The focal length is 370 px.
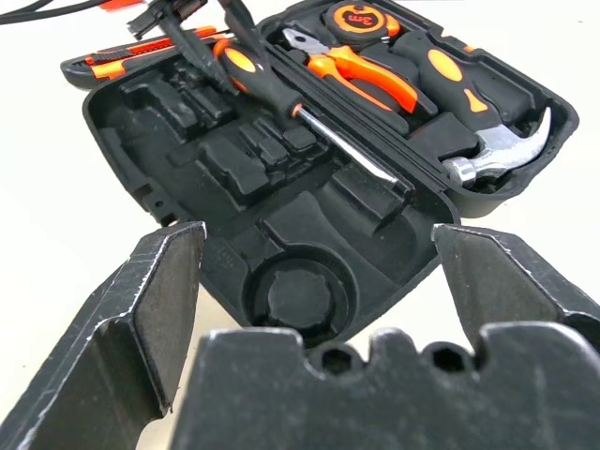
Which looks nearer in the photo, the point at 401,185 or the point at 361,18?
the point at 401,185

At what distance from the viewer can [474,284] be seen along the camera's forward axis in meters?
0.08

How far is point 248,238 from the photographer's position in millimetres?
212

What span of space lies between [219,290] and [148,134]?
0.14 metres

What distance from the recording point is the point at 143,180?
0.728 feet

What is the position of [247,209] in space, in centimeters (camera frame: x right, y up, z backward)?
(-3.1, 0.9, -23.0)

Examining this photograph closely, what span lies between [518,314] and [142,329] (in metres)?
0.07

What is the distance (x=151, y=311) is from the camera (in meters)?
0.06

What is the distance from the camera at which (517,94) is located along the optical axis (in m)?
0.27

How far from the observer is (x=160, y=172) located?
24.1 centimetres

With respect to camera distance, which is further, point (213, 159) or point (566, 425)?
point (213, 159)

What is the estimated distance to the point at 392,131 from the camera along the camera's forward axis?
24.8 cm

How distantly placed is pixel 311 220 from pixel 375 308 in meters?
0.06

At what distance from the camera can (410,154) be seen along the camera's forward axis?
238mm

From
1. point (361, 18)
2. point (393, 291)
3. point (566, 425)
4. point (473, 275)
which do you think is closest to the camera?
point (566, 425)

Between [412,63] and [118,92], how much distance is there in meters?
0.22

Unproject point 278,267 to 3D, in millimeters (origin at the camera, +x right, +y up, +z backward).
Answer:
(-10, -23, -197)

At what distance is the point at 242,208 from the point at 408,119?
0.453ft

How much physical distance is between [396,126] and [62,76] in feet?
0.92

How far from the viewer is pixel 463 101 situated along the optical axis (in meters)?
0.26

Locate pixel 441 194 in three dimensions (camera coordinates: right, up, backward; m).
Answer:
(0.084, 0.017, -0.218)

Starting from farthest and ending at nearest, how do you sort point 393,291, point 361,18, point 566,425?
point 361,18 > point 393,291 > point 566,425

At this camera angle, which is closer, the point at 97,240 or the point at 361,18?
the point at 97,240
